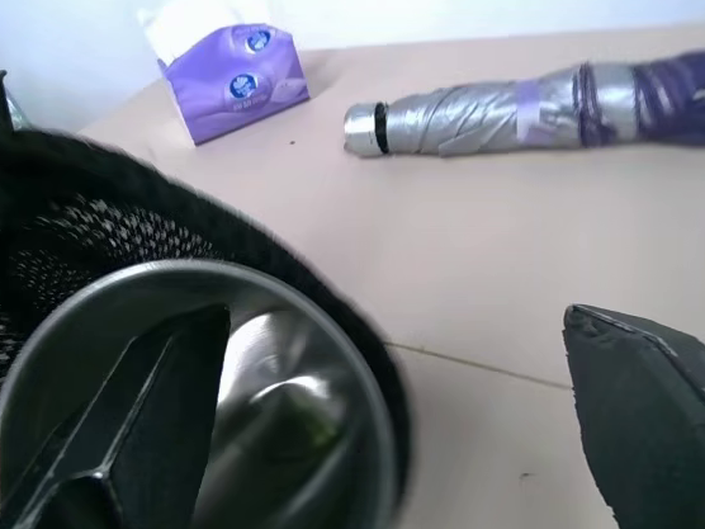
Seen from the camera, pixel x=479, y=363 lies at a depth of 21 centimetres.
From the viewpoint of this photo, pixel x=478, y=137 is 33 centimetres away.
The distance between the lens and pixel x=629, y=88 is 29 centimetres.
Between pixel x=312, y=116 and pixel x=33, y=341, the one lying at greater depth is pixel x=312, y=116.
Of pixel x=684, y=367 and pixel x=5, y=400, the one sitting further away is pixel x=5, y=400.
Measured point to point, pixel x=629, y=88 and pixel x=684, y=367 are 27 centimetres apart.
